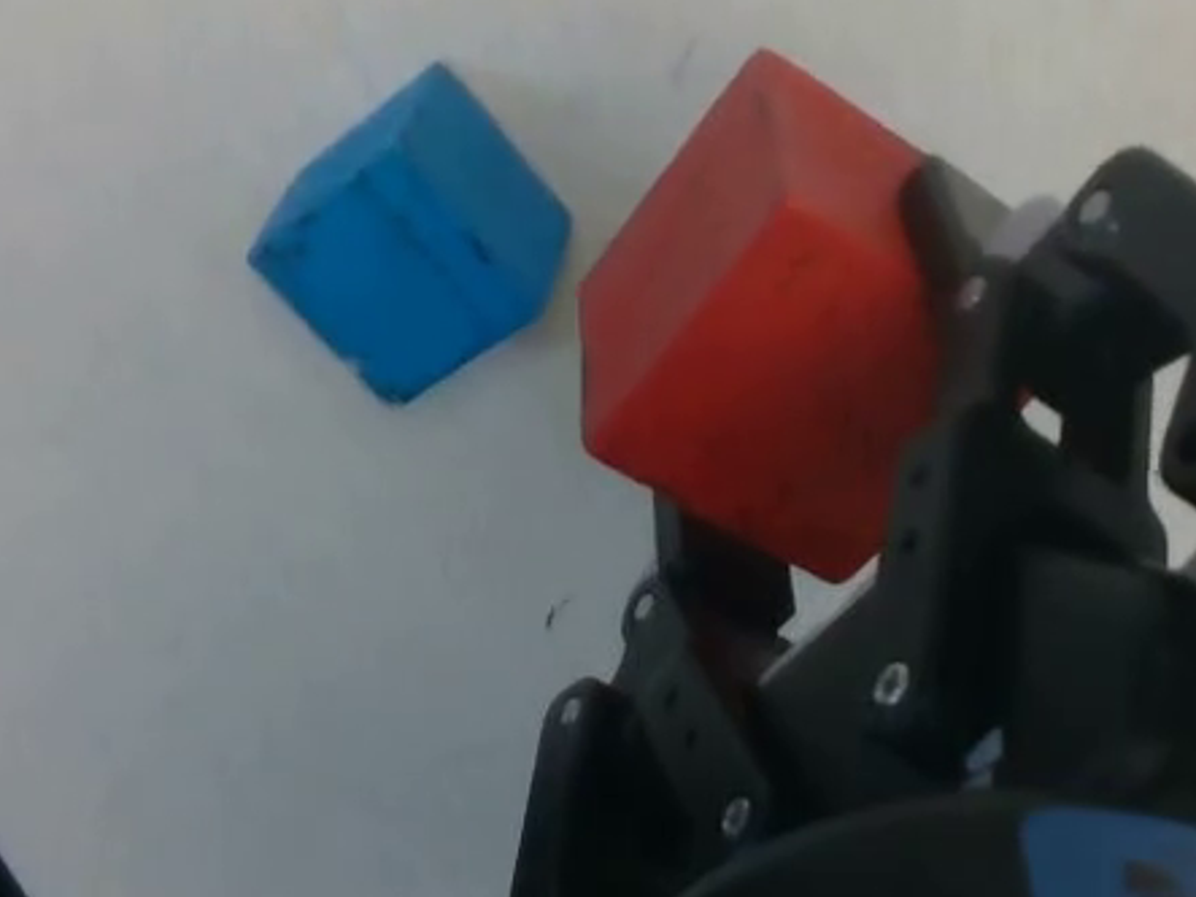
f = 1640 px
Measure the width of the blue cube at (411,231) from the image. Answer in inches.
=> 2.6 in
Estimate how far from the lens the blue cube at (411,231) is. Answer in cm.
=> 36.5 cm
